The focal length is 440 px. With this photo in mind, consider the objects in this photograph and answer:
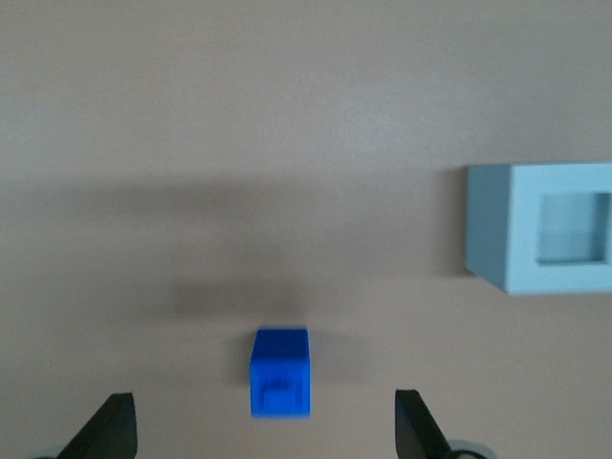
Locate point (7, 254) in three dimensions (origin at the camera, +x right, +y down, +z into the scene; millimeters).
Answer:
(-252, 21, 363)

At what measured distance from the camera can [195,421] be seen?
38.5 cm

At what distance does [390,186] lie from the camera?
36.4 centimetres

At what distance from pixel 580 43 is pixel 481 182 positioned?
0.466 ft

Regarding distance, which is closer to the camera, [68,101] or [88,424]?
[88,424]

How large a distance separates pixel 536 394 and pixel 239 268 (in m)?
0.29

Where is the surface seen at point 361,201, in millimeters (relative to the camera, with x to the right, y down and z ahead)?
(46, -23, 365)

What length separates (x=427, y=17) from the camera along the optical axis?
0.35m

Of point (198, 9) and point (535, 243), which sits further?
point (198, 9)

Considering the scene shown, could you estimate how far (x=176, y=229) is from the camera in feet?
1.19

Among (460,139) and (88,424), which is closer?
(88,424)

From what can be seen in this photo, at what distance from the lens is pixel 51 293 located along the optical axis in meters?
0.37

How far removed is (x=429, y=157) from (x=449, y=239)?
0.07 meters

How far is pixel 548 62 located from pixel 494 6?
0.206ft

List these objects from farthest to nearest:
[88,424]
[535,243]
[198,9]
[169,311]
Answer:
[169,311], [198,9], [535,243], [88,424]

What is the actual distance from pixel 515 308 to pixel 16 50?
46.3cm

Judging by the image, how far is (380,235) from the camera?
0.37 m

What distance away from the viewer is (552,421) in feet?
1.29

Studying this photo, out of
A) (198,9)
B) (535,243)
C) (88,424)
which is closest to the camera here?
(88,424)

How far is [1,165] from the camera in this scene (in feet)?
1.16

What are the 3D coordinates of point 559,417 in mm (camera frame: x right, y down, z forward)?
(228, 170, 394)

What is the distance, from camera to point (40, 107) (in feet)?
1.15

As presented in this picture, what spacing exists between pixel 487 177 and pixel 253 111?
7.39 inches
